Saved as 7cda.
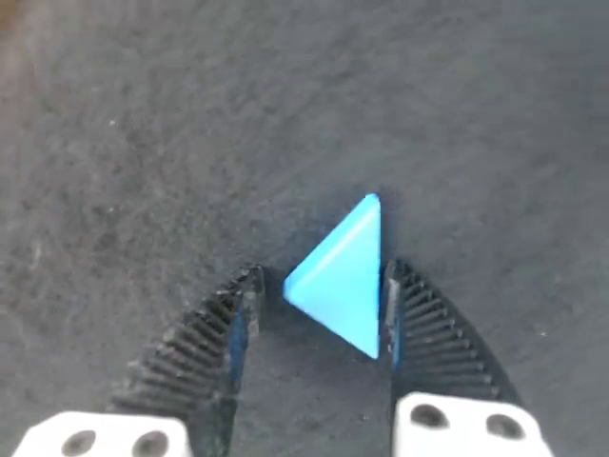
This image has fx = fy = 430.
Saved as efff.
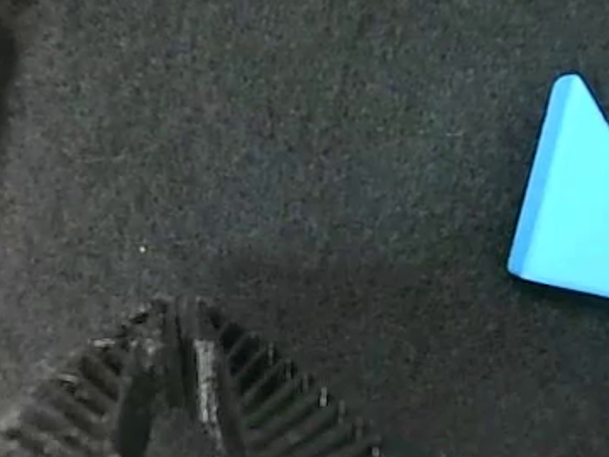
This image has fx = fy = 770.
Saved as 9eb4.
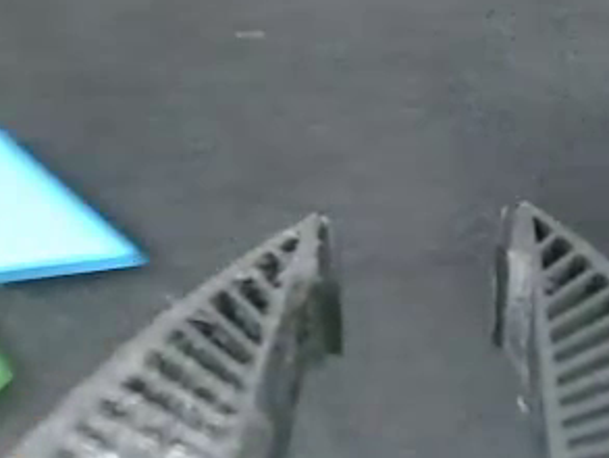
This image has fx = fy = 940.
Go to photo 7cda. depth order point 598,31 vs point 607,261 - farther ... Point 607,261
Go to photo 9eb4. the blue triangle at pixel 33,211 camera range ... 204 mm
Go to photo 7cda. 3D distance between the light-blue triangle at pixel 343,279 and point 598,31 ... 84 mm
